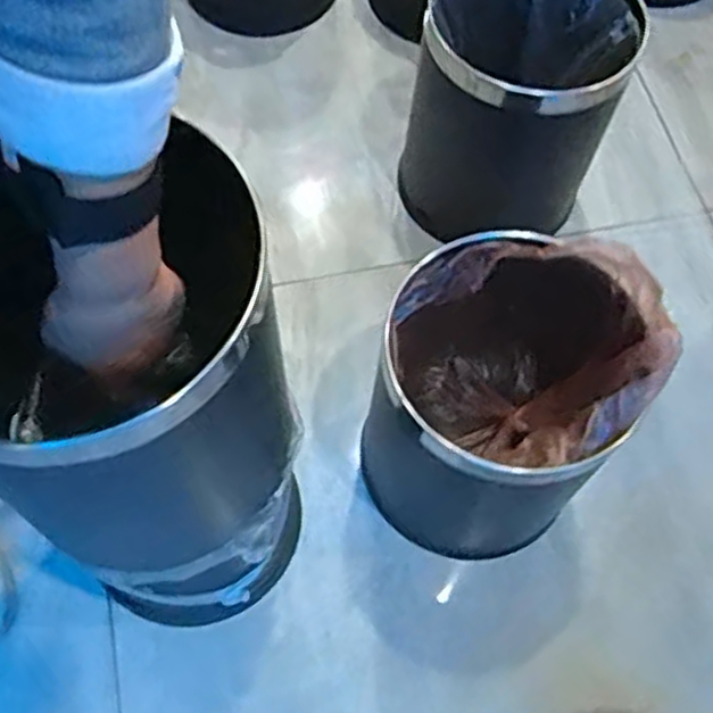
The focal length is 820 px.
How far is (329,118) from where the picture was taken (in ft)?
3.704

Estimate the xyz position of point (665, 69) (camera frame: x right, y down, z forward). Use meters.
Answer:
(0.440, -0.408, 1.199)

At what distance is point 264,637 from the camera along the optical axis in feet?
2.652

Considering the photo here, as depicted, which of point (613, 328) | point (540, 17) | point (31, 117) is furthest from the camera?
point (540, 17)

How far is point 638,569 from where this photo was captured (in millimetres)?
847

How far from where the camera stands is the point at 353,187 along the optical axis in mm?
1078

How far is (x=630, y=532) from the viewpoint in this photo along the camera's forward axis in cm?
86.4

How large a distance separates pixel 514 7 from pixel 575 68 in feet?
0.321

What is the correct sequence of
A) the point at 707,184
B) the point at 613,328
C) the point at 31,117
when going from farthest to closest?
the point at 707,184
the point at 613,328
the point at 31,117

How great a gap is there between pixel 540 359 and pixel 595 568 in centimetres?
22.3

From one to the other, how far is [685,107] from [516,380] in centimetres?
56.8

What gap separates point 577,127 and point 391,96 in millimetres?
341

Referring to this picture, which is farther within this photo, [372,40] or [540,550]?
[372,40]

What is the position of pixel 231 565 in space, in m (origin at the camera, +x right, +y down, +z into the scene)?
(-0.109, 0.183, 0.705)

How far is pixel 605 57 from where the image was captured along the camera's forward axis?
0.908 meters

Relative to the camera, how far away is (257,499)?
61.8 centimetres

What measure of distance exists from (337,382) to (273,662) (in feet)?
1.009

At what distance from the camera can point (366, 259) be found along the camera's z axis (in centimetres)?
102.0

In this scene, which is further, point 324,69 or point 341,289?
point 324,69

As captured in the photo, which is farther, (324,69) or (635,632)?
(324,69)

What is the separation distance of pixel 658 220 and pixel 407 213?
1.055 feet

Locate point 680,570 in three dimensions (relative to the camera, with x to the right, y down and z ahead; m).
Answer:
(0.330, 0.218, 0.844)

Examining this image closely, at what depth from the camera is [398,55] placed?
115.7 centimetres
